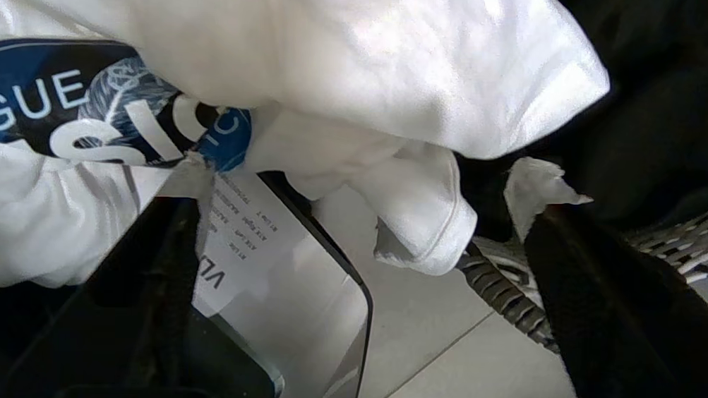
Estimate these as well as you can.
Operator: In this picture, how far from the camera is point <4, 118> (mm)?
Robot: 192 mm
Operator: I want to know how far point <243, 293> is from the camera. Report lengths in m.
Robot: 0.313 m
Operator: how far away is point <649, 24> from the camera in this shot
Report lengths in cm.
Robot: 25.4 cm
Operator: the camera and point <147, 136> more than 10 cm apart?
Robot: Yes
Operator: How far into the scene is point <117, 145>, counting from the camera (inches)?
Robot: 8.5 in
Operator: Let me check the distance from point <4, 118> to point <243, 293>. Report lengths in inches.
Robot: 6.9 in
